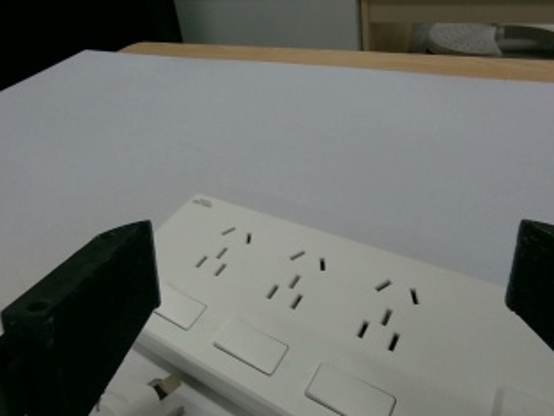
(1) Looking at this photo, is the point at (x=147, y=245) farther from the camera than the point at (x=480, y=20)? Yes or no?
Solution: no
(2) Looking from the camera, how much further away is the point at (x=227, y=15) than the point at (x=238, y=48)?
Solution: 90.2 cm farther.
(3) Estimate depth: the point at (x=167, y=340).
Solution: It's about 16.5 cm away.
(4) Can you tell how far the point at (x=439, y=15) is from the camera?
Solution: The point at (x=439, y=15) sits about 122.5 cm away.
